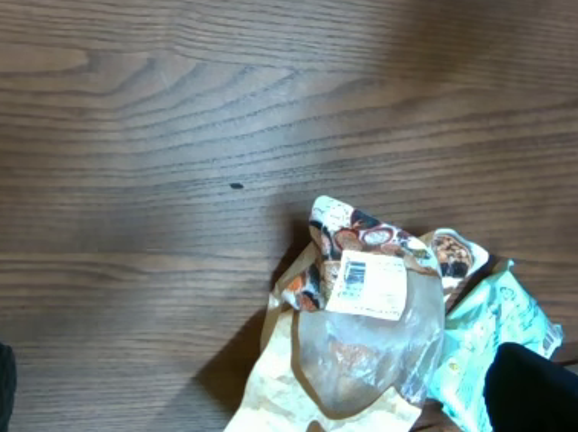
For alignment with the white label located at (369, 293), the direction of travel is right.
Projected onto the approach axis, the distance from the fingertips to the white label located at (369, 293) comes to 16.3 cm.
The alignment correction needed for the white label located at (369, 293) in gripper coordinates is 7.2 cm right and 11.0 cm down.
